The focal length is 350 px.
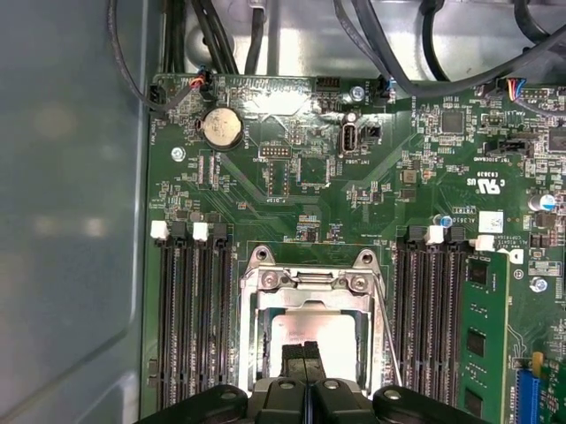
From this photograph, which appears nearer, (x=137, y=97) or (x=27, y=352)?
(x=27, y=352)

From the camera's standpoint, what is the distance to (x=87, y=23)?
0.132 m

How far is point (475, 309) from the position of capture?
0.171 meters

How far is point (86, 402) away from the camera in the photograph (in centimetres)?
14.0

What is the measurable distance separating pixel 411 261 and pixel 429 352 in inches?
1.92

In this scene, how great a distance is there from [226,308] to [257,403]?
0.083 m

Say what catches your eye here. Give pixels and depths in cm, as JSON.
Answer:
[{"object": "lever", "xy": [386, 330], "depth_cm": 18.3}, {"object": "silvery cpu cover", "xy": [305, 288], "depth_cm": 18.1}, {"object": "green card", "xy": [482, 327], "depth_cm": 16.6}]

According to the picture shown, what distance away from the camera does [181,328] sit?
0.184m

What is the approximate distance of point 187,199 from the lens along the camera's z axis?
0.615 feet

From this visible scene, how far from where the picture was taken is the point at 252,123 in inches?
7.39

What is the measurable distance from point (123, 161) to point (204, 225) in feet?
0.160

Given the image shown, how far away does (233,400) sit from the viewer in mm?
100

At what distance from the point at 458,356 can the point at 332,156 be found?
0.123 metres

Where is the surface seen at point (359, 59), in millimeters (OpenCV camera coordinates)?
(45, -90, 201)

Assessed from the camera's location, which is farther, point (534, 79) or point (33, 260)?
point (534, 79)

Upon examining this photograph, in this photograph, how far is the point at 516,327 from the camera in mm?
186

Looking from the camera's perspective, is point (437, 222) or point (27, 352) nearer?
point (27, 352)

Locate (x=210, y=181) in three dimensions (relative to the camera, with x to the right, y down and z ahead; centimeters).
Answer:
(-3.8, -1.8, 18.8)
